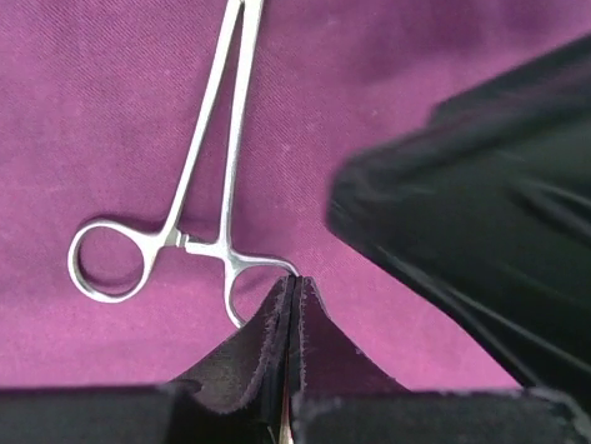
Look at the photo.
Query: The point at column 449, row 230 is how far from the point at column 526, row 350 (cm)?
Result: 1.9 cm
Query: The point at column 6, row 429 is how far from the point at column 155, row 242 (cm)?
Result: 12.0 cm
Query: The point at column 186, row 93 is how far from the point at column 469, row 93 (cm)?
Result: 7.1 cm
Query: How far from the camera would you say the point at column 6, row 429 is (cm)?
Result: 3.3 cm
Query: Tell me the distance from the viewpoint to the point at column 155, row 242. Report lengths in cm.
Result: 15.1 cm
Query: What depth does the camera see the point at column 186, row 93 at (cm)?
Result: 12.7 cm
